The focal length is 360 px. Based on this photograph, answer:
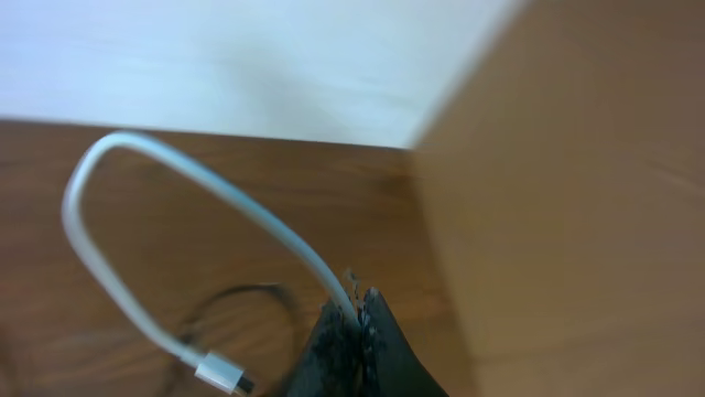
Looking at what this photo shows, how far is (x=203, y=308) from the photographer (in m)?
0.463

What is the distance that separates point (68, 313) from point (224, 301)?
171 mm

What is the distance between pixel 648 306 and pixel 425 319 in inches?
11.55

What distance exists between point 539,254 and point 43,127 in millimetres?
705

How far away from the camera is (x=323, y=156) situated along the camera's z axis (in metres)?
0.662

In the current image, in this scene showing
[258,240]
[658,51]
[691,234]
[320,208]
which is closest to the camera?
[691,234]

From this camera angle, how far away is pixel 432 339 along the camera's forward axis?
553 millimetres

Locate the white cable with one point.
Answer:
[110,143]

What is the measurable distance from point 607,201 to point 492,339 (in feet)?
0.854

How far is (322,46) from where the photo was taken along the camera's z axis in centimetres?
48.9

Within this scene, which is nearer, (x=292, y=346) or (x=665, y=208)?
(x=665, y=208)

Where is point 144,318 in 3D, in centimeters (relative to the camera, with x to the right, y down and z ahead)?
(-25.0, 14.9, 43.5)

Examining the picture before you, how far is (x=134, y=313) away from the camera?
0.434 m

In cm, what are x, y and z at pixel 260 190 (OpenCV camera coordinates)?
(-14.3, -1.0, 58.0)

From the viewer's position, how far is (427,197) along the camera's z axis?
2.205 feet

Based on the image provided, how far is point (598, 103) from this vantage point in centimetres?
38.4

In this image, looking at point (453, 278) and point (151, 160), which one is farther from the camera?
point (453, 278)

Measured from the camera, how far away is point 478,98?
0.553 meters
